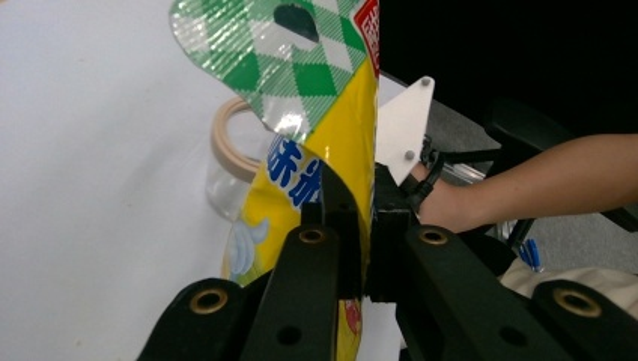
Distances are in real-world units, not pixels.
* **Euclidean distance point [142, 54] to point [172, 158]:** 15 cm
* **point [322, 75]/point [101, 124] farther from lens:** point [101, 124]
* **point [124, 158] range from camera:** 30 cm
